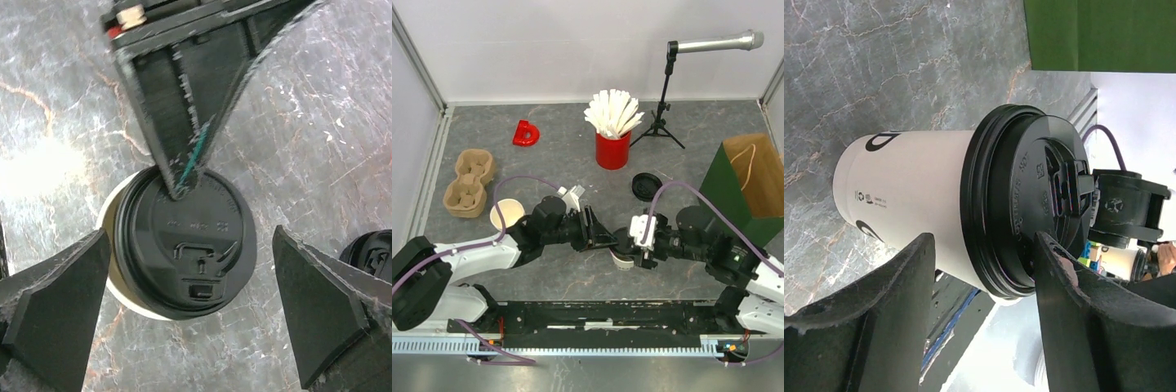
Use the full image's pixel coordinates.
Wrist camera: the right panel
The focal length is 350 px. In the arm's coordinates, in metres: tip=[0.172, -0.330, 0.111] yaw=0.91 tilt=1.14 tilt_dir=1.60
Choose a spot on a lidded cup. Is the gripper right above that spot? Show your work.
Lidded cup: pixel (905, 192)
Where the gripper would land: (899, 222)
Gap right in the image: about -0.004 m
Gap up in the image: about 0.017 m
Image right, in the arm's axes = (cos(yaw), sin(yaw)) = (cos(0.91), sin(0.91)) = (0.614, 0.790)
Image up, in the arm's axes = (-sin(yaw), cos(yaw)) = (-0.790, 0.614)
Move = gap right * image right + gap up * image up = -0.004 * (0.614, 0.790) + 0.017 * (-0.790, 0.614) = (-0.016, 0.007) m
Goal = tip + move = (0.172, -0.330) + (-0.016, 0.007) = (0.156, -0.323) m
Distance to move = sqrt((-0.016)^2 + 0.007^2) = 0.017 m
Lined up (within 0.02 m)? 0.017 < 0.02, so yes
